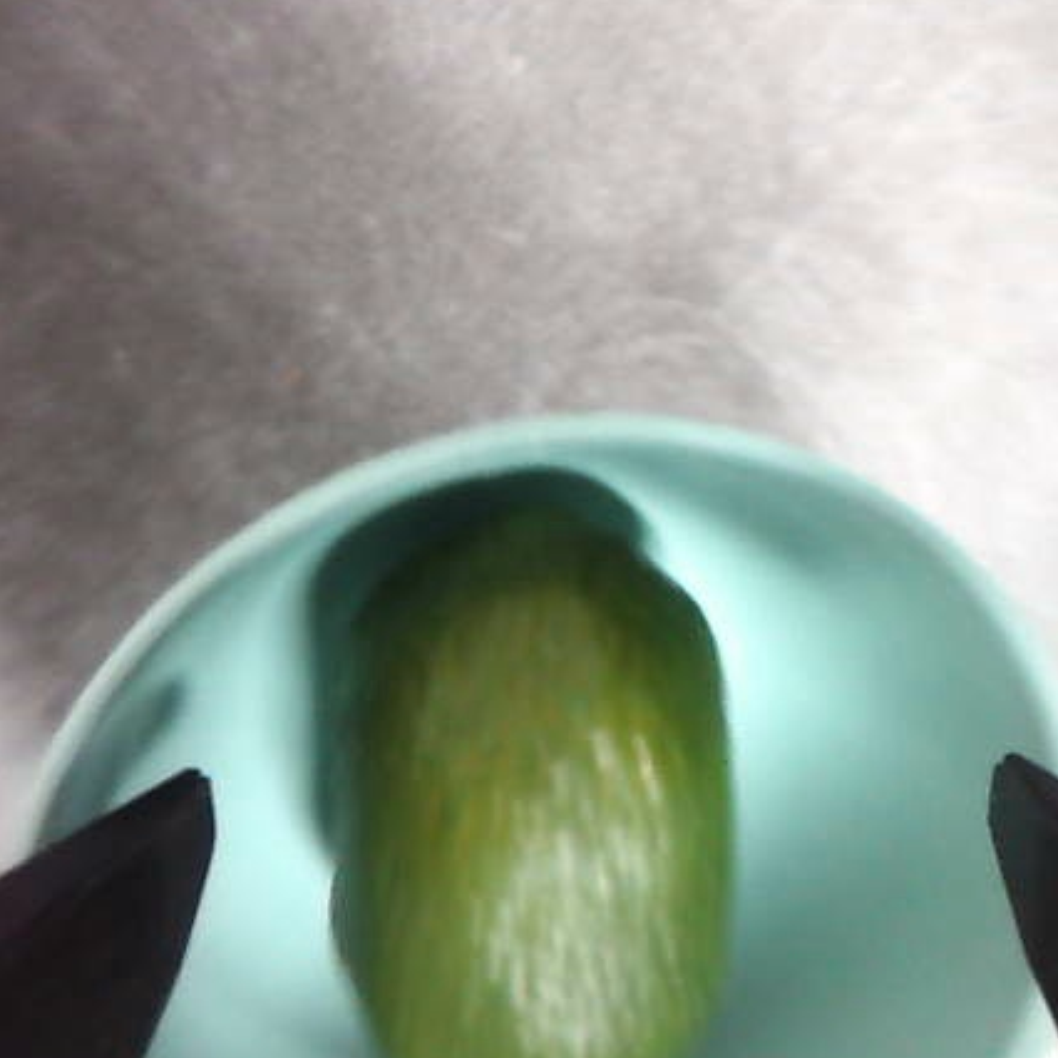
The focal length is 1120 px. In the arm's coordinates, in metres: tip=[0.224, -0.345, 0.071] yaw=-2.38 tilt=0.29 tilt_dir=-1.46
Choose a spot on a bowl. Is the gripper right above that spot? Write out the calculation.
Bowl: at (885, 746)
Going straight down, the gripper lands at: (615, 792)
Error right in the image ≈ 0.046 m
Error up in the image ≈ -0.008 m (measured in the arm's xy plane; from this camera angle, the point appears above the landing spot)
Image right, in the arm's axes = (cos(yaw), sin(yaw)) = (cos(-2.38), sin(-2.38)) = (-0.724, -0.690)
Image up, in the arm's axes = (-sin(yaw), cos(yaw)) = (0.690, -0.724)
Move = error right · image right + error up · image up = 0.046 · (-0.724, -0.690) + (-0.008) · (0.690, -0.724) = (-0.039, -0.026) m
Goal = tip + move = (0.224, -0.345) + (-0.039, -0.026) = (0.185, -0.371) m
Distance to move = √((-0.039)² + (-0.026)²) = 0.047 m
Lined up (within 0.02 m)? 0.047 ≥ 0.02, so no
